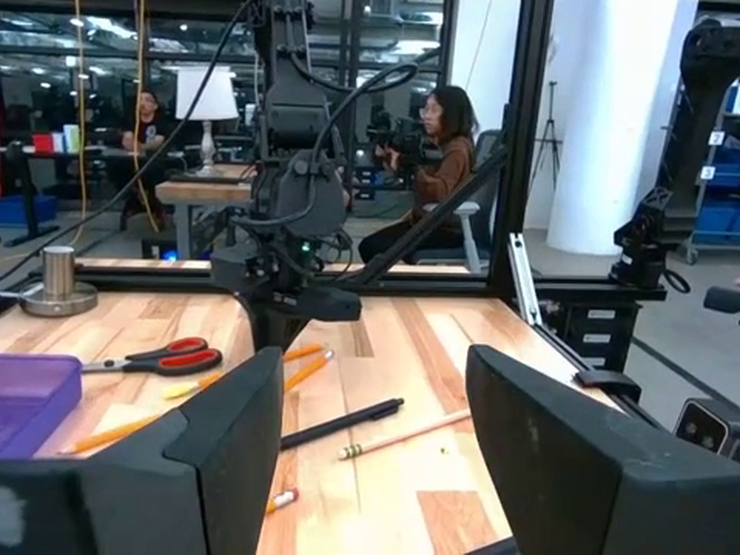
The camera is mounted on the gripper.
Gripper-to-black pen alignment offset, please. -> Right by 3.6 centimeters, down by 21.7 centimeters
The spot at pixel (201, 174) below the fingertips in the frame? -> No
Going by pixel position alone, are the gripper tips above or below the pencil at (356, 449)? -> Above
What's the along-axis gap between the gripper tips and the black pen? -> 30.4 centimeters
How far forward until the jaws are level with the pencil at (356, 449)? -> 24.6 centimeters
